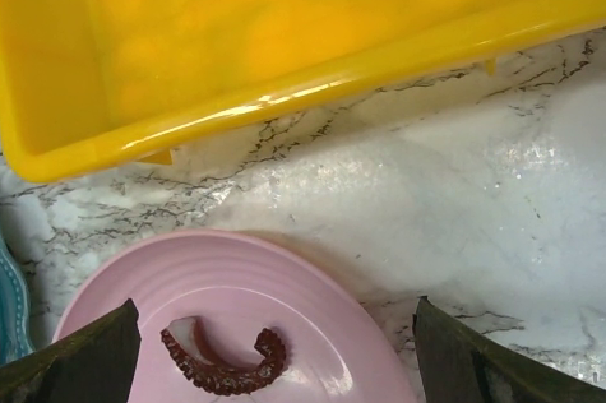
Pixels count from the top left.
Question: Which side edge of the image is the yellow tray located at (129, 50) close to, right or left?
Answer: left

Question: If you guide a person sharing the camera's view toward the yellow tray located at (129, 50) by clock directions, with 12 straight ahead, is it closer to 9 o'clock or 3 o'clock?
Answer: 9 o'clock

